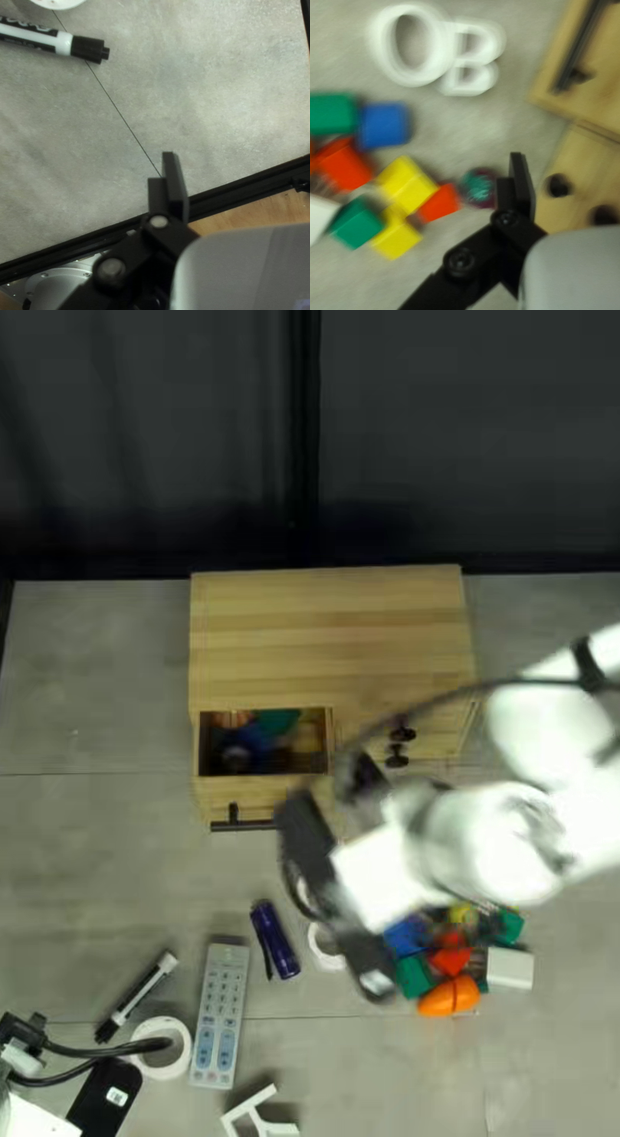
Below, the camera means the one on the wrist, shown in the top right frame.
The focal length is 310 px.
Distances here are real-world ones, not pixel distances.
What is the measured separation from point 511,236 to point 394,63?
202 millimetres

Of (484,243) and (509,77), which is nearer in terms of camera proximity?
(484,243)

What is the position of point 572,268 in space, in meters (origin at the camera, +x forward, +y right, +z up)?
(0.071, 0.025, -0.026)

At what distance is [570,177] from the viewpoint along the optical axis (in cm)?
37.9

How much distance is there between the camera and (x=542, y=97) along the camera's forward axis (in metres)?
0.329

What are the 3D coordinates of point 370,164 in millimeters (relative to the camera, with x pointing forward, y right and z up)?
(319, -96, -9)

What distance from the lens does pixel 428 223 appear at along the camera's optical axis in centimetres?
38.2

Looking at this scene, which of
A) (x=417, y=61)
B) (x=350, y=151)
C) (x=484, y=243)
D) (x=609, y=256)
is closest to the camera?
(x=609, y=256)

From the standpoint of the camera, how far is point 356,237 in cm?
31.5

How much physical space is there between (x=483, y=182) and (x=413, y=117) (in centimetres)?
10.3

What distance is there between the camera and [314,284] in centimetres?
35.6

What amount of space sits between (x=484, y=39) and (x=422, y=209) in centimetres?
18.4

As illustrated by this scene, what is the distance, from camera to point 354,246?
1.046 feet

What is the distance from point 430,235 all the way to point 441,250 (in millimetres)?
32

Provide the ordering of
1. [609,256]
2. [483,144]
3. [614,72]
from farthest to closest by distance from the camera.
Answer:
[483,144] → [614,72] → [609,256]

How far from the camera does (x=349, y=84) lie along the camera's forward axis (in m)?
0.288

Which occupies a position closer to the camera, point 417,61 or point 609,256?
point 609,256

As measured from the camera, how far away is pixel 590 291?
0.065 m

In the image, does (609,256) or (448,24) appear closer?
(609,256)

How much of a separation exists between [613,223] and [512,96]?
0.570 ft

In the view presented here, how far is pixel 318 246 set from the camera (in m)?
0.340

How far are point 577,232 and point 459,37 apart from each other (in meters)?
0.231

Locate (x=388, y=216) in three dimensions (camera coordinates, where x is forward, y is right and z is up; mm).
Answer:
(337, -82, -67)
